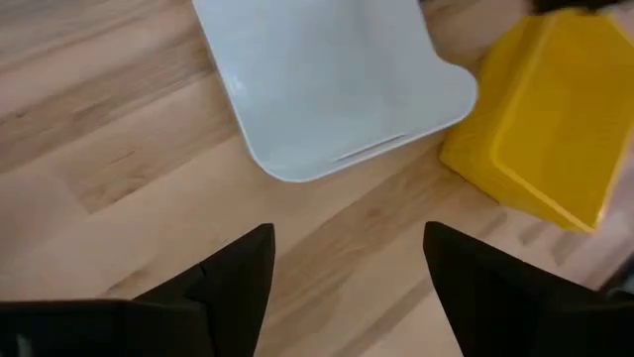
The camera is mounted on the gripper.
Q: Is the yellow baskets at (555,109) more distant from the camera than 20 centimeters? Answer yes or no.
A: Yes
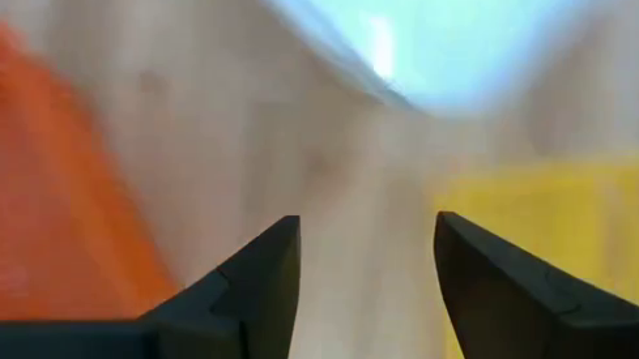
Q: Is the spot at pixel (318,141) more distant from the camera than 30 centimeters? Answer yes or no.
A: No
